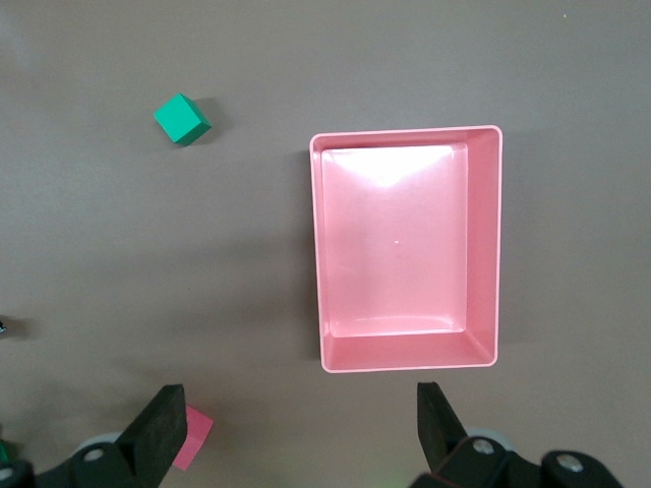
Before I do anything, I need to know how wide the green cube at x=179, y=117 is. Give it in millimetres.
roughly 53 millimetres
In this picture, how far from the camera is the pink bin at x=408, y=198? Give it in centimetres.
roughly 59.8 centimetres
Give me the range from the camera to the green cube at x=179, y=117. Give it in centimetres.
roughly 53.6 centimetres
